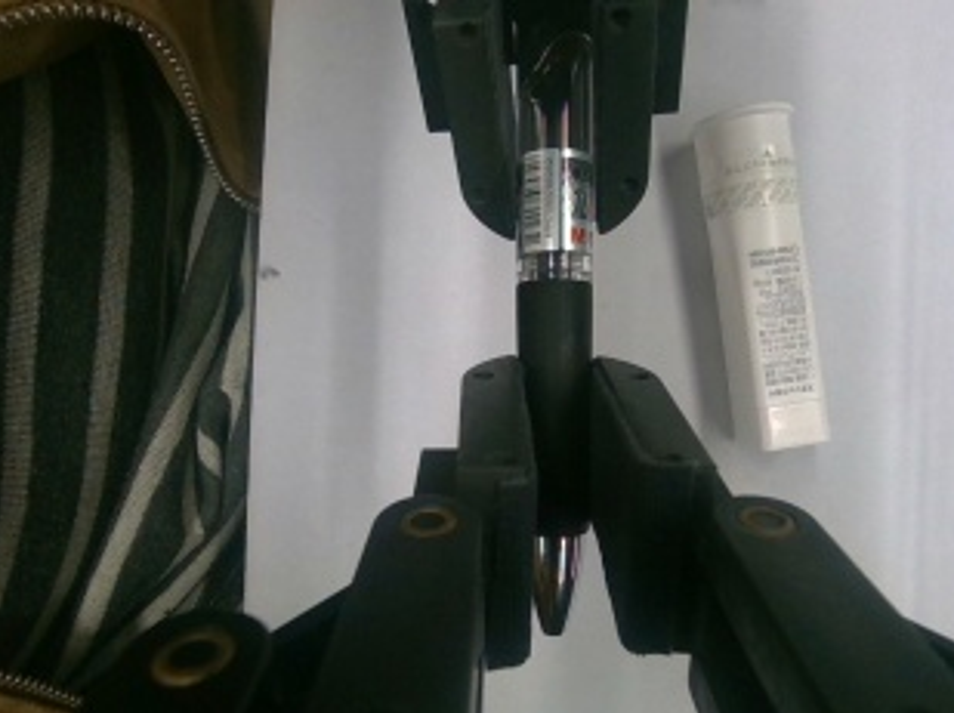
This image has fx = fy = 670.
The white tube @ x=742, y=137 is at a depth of 0.168 m.
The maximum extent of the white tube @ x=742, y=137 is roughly 0.086 m.
